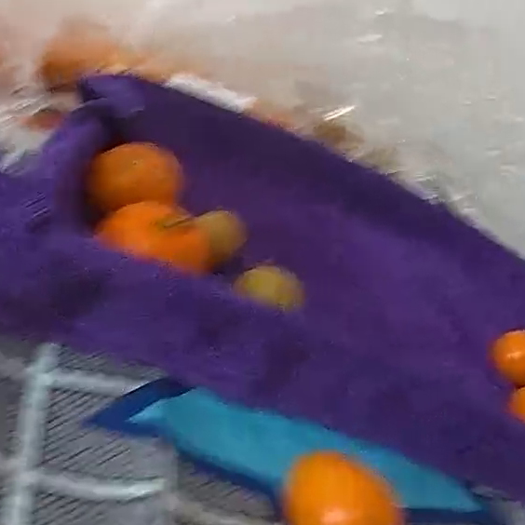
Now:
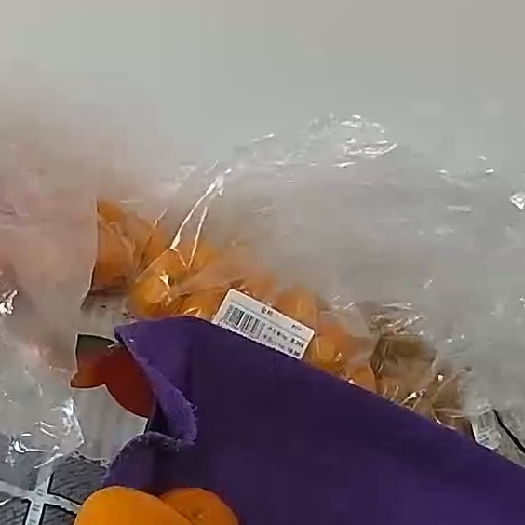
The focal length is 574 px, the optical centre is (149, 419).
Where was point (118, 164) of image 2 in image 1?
[82, 0]
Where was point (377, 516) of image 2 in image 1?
[325, 230]
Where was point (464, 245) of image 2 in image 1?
[392, 50]
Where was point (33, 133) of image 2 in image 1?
out of view
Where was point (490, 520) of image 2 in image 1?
[444, 265]
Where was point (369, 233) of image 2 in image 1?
[302, 36]
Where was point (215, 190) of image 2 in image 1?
[162, 1]
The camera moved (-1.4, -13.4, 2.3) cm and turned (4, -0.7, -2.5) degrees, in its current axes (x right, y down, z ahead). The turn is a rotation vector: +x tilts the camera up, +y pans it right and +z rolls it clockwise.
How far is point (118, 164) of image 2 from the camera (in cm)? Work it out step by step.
In image 1: (82, 0)
Lens distortion: too large to triangulate
Estimated depth ≈ 36.3 cm
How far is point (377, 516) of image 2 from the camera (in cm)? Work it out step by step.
In image 1: (325, 230)
Lens distortion: too large to triangulate
Estimated depth ≈ 28.7 cm
